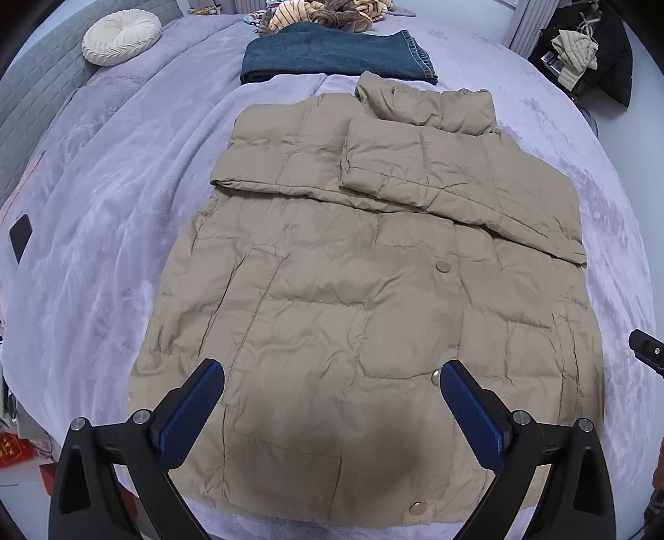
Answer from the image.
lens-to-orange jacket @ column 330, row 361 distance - Not found
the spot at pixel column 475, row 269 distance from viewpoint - 0.245 m
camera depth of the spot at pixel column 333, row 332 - 0.216 m
